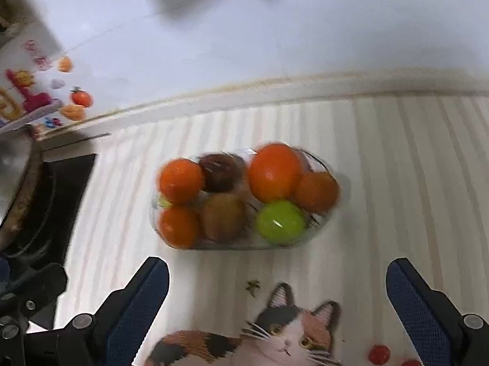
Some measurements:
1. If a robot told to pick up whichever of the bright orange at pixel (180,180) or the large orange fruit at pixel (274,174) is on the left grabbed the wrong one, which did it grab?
the large orange fruit
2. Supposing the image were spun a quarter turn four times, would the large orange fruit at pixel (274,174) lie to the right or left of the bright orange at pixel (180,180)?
right
